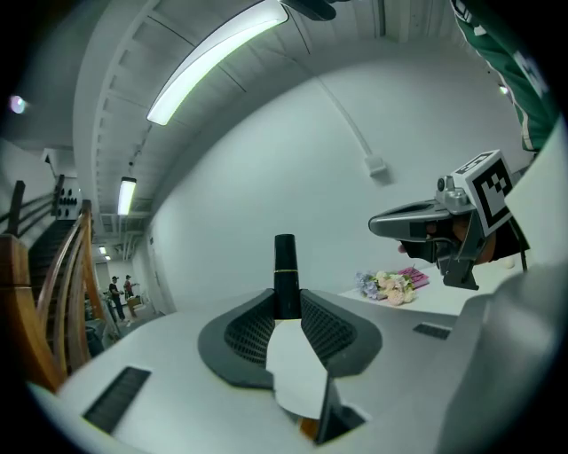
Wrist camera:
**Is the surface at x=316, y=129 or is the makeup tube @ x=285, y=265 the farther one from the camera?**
The surface at x=316, y=129 sits farther back.

